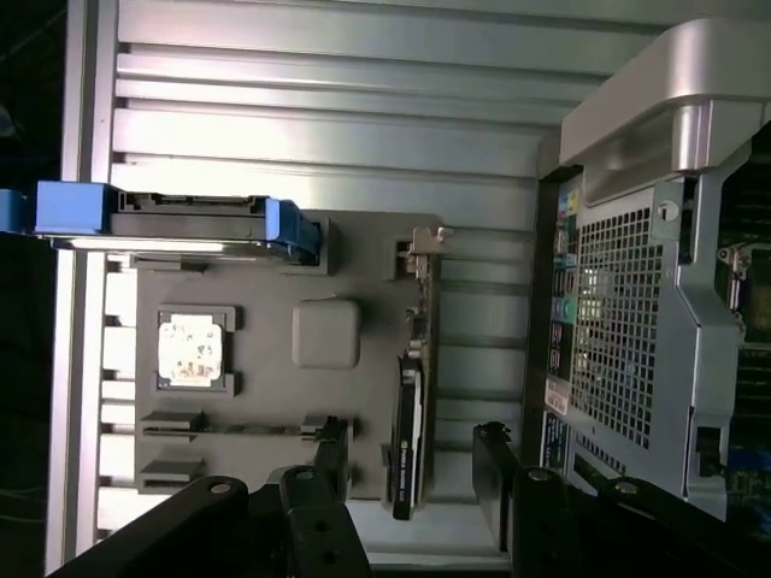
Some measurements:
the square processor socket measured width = 4.7 cm
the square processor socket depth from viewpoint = 32.4 cm
